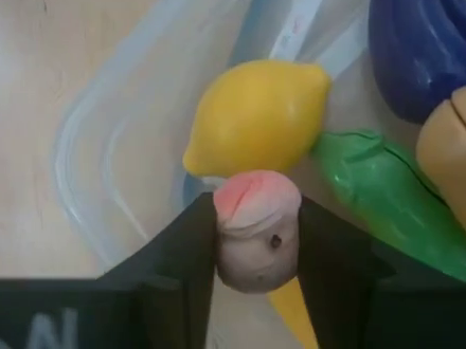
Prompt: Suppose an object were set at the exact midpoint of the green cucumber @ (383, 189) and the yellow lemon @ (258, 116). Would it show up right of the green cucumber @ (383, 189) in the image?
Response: no

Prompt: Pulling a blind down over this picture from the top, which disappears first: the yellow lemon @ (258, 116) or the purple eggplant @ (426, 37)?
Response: the purple eggplant

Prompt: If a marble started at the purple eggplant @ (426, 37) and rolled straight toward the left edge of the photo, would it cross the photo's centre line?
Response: yes

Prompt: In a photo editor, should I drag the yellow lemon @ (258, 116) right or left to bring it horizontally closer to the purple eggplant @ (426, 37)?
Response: right

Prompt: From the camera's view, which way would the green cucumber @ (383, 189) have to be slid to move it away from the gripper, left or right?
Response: right

